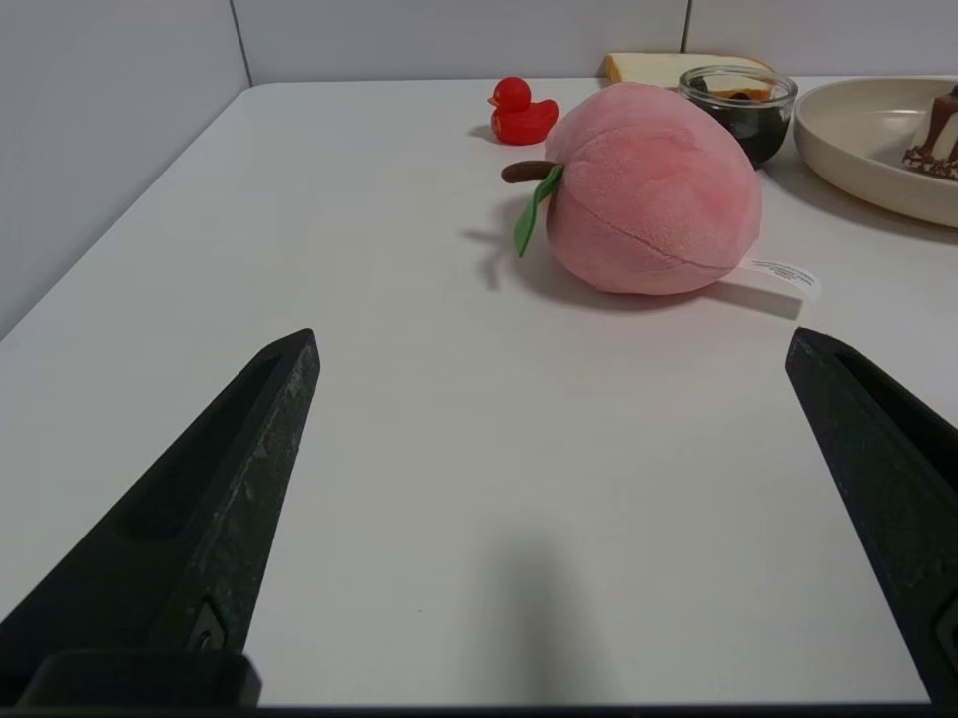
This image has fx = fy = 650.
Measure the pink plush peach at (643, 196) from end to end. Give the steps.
True span ≈ 11.0 cm
Edges: (576, 107), (708, 283)
Apparent span = sqrt((708 - 576)^2 + (283 - 107)^2) = 220 px
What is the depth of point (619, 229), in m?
0.29
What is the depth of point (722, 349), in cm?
29.3
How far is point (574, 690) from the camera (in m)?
0.18
